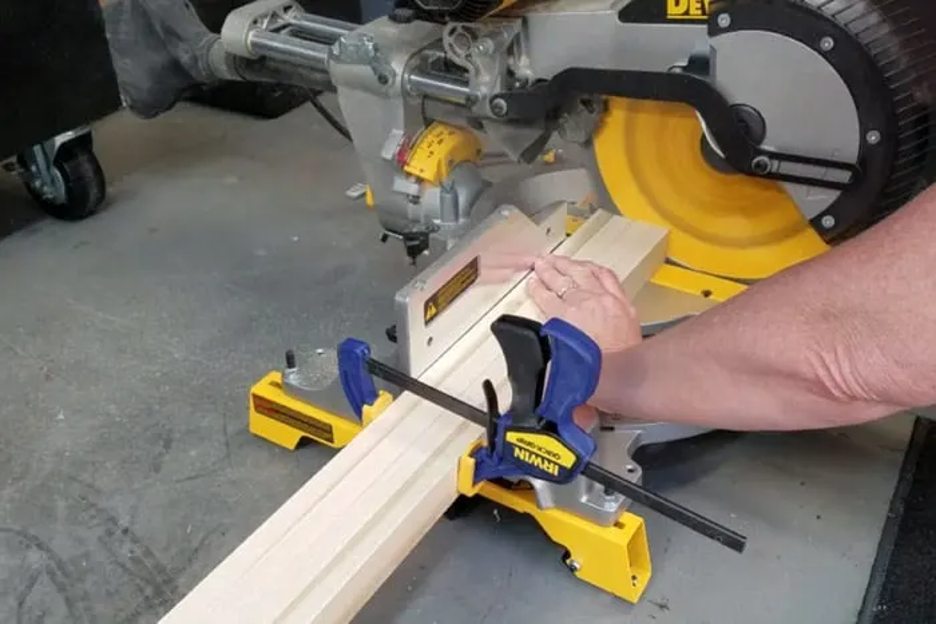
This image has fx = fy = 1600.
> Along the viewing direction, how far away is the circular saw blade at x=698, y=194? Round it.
169cm
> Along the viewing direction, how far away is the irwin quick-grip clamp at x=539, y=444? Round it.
134cm
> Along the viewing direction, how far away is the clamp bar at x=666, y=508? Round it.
130cm
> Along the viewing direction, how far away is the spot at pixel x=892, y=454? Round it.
166cm
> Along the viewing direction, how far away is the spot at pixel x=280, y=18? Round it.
168cm
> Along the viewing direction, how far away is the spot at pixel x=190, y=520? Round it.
158cm
